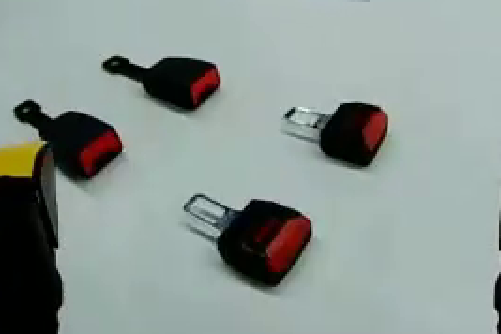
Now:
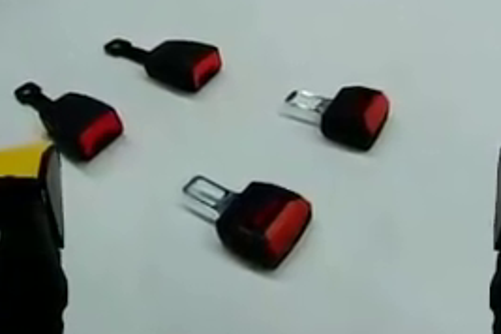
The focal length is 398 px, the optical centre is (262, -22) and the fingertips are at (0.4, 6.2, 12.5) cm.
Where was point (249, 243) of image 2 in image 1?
[250, 261]
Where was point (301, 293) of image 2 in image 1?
[301, 308]
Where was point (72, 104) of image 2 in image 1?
[71, 122]
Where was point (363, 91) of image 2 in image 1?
[361, 107]
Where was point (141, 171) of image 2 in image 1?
[141, 190]
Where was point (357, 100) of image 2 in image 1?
[355, 117]
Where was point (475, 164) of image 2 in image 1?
[474, 178]
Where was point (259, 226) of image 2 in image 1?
[260, 243]
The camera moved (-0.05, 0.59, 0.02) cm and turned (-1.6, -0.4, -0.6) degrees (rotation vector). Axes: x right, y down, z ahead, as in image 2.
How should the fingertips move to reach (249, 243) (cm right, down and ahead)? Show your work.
Match in image 1: (250, 261)
Lens distortion: too large to triangulate
Estimated depth ≈ 19.9 cm
Right of the camera ≈ -0.8 cm
Down from the camera ≈ 15.9 cm
Offset = (right, down, depth) - fingertips = (-0.8, 15.9, 19.9) - (0.4, 6.2, 12.5) = (-1.2, 9.7, 7.4) cm
Is that point where the fingertips would close? no
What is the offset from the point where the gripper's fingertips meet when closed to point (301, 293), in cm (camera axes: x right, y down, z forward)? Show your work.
Match in image 1: (301, 308)
Lens distortion: too large to triangulate
Estimated depth ≈ 17.8 cm
Right of the camera ≈ 2.3 cm
Down from the camera ≈ 18.5 cm
Offset = (right, down, depth) - fingertips = (2.3, 18.5, 17.8) - (0.4, 6.2, 12.5) = (1.9, 12.3, 5.3) cm
Is that point where the fingertips would close? no
